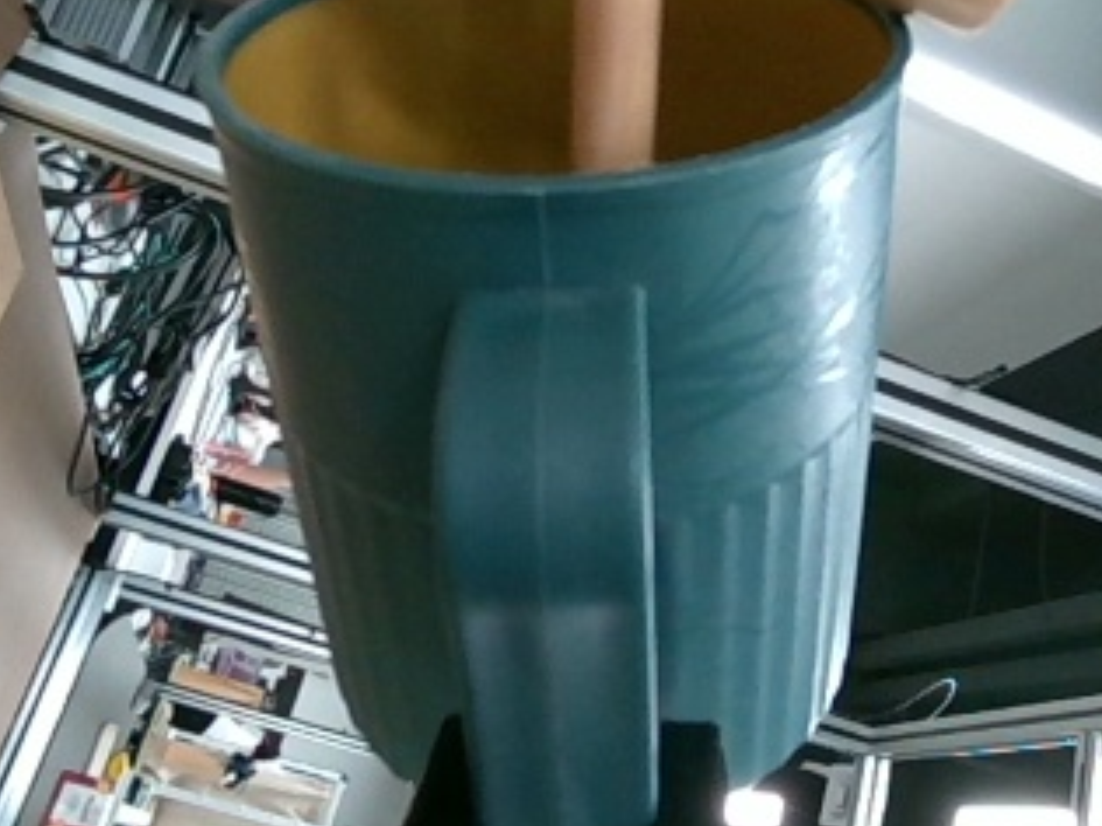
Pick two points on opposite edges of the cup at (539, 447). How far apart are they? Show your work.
True size ≈ 6.8 cm
Edge pixels: (300, 501), (873, 372)
Apparent size = √((873 − 300)² + (501 − 372)²) = 587 px
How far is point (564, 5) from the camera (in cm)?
19.0
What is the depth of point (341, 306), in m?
0.137
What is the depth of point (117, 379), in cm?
152.0
